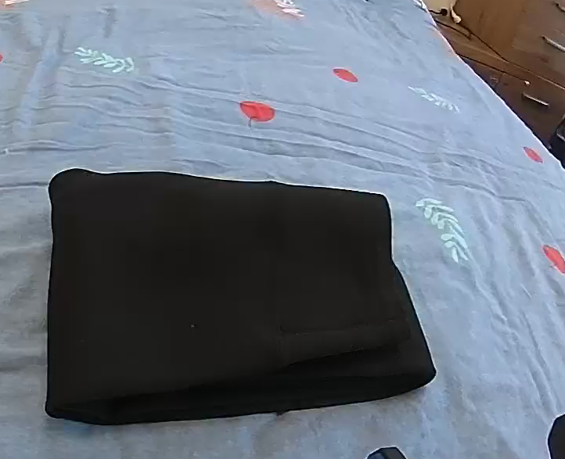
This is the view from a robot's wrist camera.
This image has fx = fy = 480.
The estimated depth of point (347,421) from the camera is 0.252 meters.
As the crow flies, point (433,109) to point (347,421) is 0.520 meters.
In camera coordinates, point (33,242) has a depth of 0.274 meters.
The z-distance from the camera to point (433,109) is 0.653 meters.
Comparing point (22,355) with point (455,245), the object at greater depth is point (455,245).
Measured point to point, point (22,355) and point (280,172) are 0.255 meters apart.
